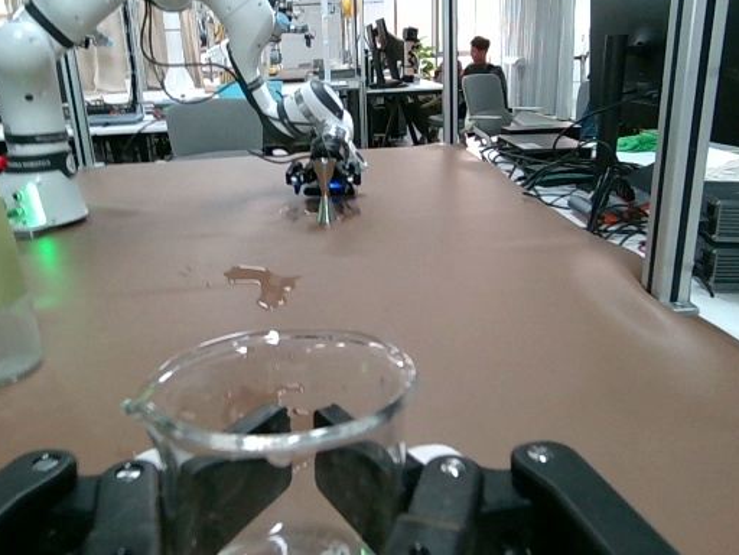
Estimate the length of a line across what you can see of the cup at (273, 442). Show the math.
True span ≈ 4.8 cm
Edge pixels: (155, 442), (401, 442)
Span in the image = 401 - 155 = 246 px
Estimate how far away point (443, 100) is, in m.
1.765
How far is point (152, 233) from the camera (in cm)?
106.4
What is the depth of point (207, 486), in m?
0.107
